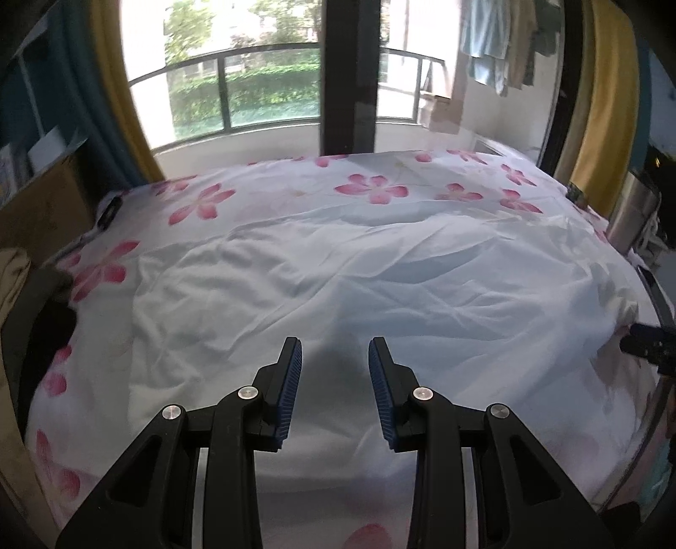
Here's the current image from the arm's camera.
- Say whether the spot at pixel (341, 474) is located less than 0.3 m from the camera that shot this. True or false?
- true
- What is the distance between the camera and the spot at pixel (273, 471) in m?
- 0.112 m
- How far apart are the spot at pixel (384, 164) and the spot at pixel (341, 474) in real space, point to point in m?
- 0.443 m
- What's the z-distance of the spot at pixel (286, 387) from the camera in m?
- 0.086 m
